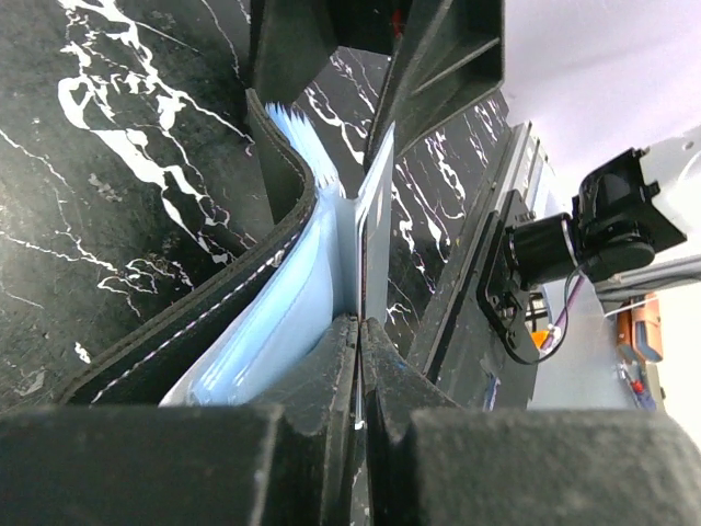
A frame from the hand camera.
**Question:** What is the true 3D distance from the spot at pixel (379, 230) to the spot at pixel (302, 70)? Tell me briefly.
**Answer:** roughly 14.6 centimetres

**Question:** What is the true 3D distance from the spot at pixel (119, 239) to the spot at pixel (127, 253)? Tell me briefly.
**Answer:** roughly 0.6 centimetres

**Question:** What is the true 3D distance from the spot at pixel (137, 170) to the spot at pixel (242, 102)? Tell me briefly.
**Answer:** roughly 7.8 centimetres

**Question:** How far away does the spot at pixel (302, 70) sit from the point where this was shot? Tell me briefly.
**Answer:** 25.1 centimetres.

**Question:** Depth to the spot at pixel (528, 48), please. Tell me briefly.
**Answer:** Maybe 61.3 centimetres.

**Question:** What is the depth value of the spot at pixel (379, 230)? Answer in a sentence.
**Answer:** Its depth is about 14.3 centimetres.

